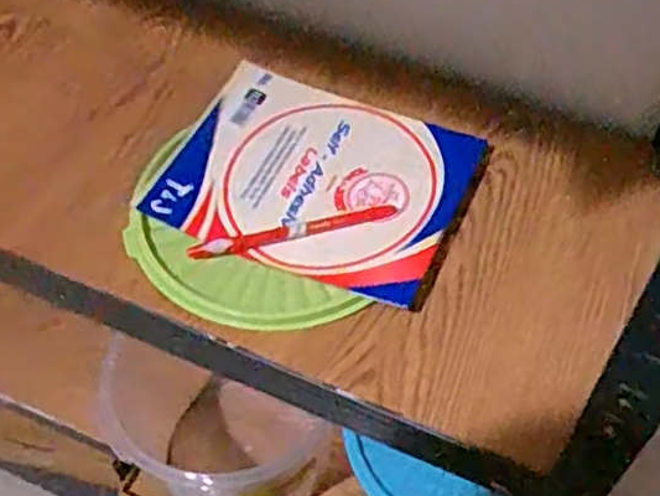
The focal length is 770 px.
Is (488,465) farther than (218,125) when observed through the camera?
No

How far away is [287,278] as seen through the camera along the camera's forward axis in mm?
540

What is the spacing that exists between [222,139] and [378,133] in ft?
0.398

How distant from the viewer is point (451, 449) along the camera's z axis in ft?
1.577

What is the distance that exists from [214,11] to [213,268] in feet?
0.997

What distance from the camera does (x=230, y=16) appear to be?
2.453ft

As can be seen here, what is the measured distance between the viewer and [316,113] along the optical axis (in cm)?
63.0

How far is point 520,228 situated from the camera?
572mm

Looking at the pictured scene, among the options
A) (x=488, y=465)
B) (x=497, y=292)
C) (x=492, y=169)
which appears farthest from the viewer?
(x=492, y=169)

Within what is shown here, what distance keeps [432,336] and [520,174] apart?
0.168 meters

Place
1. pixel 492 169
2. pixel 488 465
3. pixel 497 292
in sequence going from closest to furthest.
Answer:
1. pixel 488 465
2. pixel 497 292
3. pixel 492 169

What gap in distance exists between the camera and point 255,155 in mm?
606

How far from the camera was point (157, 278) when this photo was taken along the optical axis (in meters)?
0.551

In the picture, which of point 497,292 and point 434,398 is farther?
point 497,292

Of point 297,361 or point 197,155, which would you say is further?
point 197,155

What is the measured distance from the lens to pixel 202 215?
1.896ft

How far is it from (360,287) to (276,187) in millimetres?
113

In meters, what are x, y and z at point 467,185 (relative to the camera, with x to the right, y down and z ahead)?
(0.106, -0.048, 0.586)

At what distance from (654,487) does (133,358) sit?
1.822ft

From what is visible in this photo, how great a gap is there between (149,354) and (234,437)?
0.435 ft

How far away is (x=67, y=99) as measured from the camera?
2.088 feet

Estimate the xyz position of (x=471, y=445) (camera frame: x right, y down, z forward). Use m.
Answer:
(0.088, 0.123, 0.475)

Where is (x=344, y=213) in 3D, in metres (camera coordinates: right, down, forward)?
(0.011, -0.025, 0.568)
